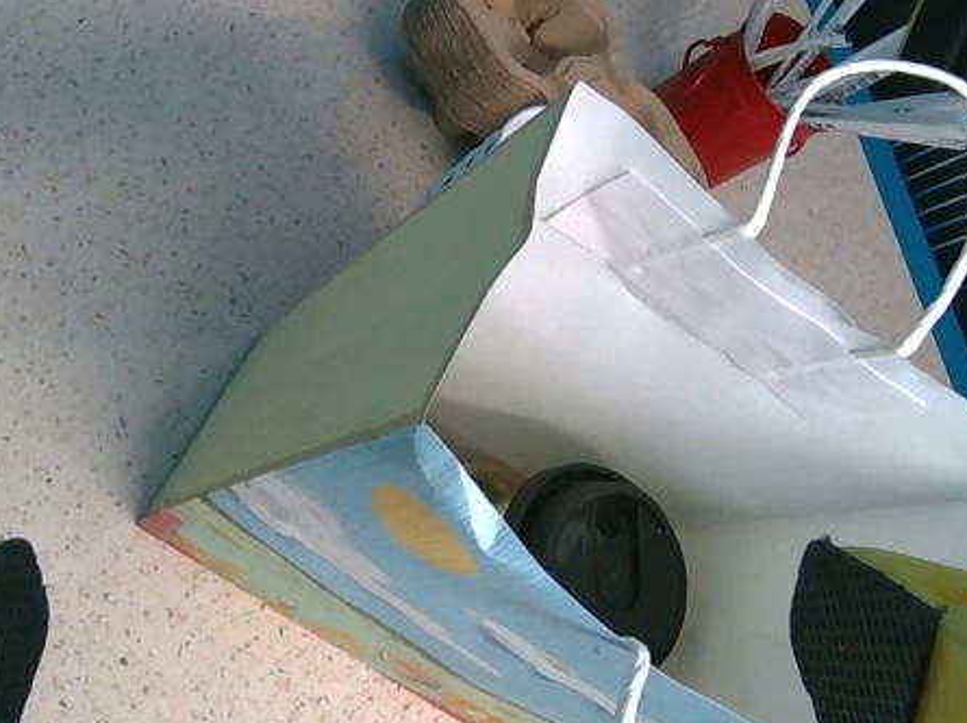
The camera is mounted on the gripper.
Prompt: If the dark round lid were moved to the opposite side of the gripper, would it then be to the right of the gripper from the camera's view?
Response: No.

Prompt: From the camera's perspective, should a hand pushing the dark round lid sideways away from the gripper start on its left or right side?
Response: Left.

